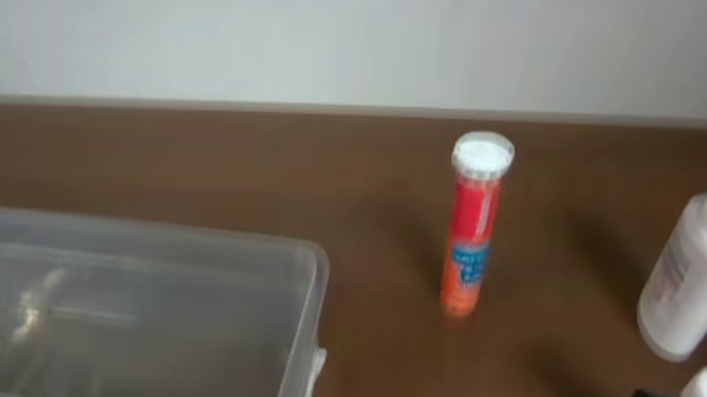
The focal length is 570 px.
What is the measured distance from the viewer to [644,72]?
57.0 cm

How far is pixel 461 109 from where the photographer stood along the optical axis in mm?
618

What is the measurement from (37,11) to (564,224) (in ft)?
1.908

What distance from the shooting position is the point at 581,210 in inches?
19.87

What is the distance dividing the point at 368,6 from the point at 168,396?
1.300 ft

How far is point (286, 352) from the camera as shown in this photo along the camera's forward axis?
395 millimetres

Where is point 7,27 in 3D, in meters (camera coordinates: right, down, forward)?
(-0.393, -0.195, 0.621)

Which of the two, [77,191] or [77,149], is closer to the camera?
[77,191]

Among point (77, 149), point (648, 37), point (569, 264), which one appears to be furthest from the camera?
point (77, 149)

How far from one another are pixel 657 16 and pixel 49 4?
23.78 inches

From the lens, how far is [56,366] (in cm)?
38.8

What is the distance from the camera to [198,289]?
14.88 inches

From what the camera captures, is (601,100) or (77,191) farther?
(601,100)

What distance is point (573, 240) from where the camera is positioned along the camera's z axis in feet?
1.565

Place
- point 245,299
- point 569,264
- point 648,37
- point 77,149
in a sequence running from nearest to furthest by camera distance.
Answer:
point 245,299
point 569,264
point 648,37
point 77,149

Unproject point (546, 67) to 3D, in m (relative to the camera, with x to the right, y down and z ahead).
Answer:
(0.187, -0.127, 0.578)

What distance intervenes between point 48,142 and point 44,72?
104 mm

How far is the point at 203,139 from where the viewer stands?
0.602m

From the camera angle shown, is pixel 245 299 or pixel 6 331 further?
pixel 6 331

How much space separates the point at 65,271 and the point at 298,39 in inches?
13.03

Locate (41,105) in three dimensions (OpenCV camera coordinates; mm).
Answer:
(-382, -114, 667)

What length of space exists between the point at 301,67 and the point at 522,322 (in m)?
0.349

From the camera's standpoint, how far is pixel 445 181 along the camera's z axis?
1.764 ft
